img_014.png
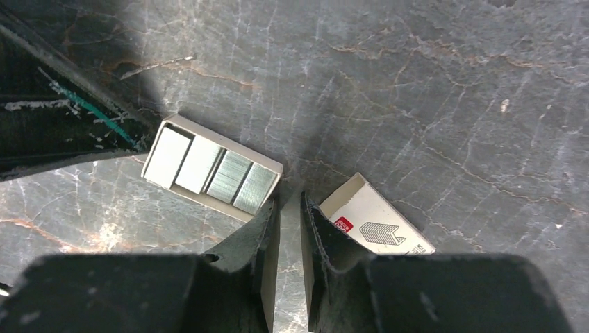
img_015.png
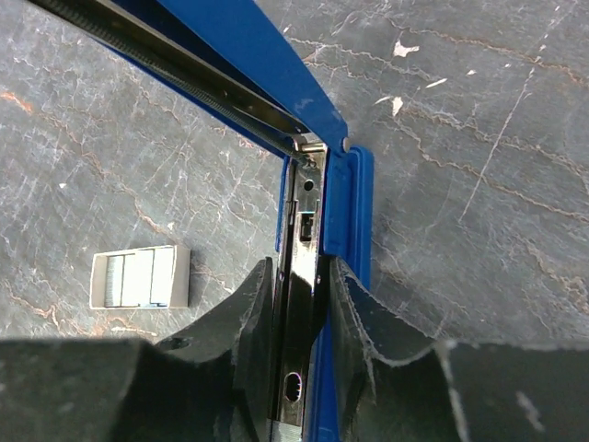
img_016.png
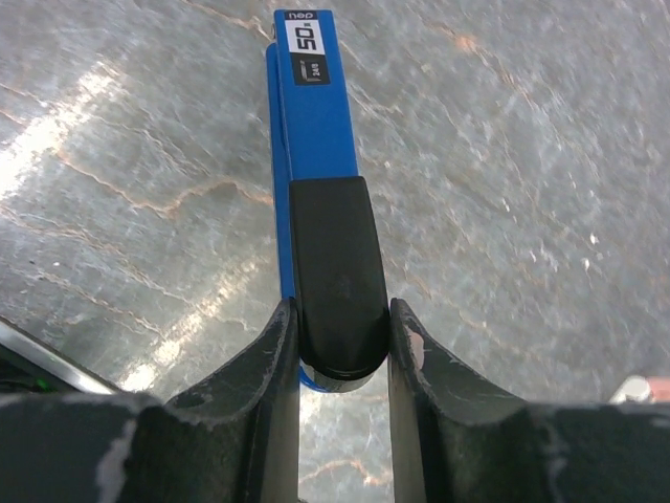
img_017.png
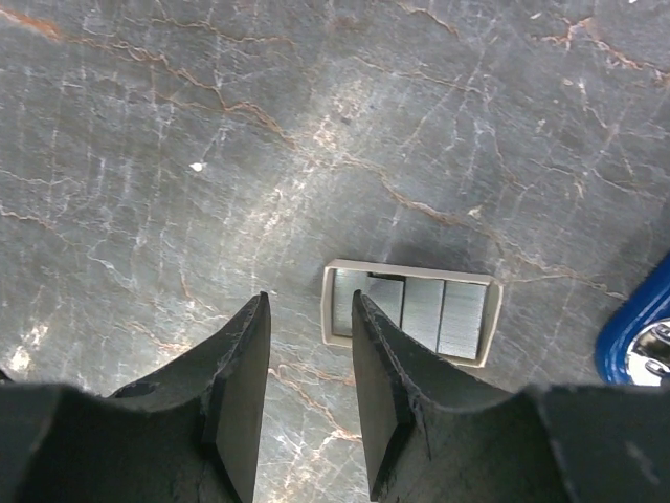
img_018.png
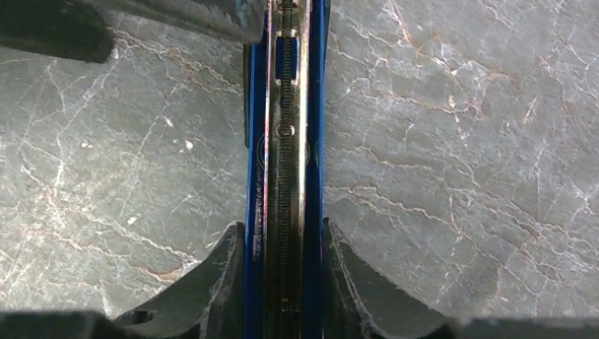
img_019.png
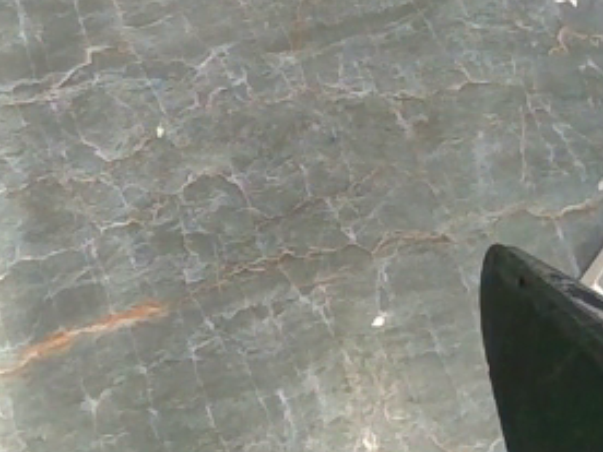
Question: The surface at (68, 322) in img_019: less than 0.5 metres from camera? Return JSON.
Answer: {"value": true}

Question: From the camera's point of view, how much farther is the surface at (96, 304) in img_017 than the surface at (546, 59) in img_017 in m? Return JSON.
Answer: {"value_m": 0.063}

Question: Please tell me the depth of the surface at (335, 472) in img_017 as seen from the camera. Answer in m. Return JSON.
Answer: {"value_m": 0.192}

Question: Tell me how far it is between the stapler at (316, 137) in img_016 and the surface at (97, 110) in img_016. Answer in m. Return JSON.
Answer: {"value_m": 0.158}

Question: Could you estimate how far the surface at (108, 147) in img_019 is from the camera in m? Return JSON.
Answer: {"value_m": 0.338}

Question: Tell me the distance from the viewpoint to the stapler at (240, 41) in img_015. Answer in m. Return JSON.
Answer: {"value_m": 0.089}

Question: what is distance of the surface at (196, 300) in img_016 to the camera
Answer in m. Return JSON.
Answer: {"value_m": 0.294}

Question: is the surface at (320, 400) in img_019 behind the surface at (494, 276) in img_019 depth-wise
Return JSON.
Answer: {"value": true}

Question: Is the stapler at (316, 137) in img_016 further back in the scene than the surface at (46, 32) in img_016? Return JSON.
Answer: {"value": false}

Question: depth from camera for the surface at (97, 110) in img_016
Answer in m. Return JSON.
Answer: {"value_m": 0.248}

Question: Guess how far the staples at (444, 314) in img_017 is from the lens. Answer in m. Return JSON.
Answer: {"value_m": 0.154}

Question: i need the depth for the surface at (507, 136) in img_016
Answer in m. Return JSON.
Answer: {"value_m": 0.355}

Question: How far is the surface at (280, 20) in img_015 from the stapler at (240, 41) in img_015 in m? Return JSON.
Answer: {"value_m": 0.128}

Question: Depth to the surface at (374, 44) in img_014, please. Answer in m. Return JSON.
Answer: {"value_m": 0.125}

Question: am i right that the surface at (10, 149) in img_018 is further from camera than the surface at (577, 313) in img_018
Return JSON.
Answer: {"value": false}

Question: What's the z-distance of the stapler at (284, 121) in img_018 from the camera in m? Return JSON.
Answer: {"value_m": 0.134}

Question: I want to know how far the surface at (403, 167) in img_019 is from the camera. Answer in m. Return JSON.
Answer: {"value_m": 0.363}

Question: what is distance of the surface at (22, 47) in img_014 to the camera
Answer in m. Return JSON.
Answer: {"value_m": 0.087}

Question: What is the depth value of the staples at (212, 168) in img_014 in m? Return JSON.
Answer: {"value_m": 0.139}

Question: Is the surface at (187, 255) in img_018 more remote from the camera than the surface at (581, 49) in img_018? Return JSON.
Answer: {"value": false}

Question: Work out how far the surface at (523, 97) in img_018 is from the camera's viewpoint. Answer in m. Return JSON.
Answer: {"value_m": 0.177}

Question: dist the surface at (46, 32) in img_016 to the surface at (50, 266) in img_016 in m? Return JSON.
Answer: {"value_m": 0.123}

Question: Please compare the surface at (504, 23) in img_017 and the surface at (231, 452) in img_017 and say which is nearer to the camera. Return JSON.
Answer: {"value": "surface at (231, 452) in img_017"}

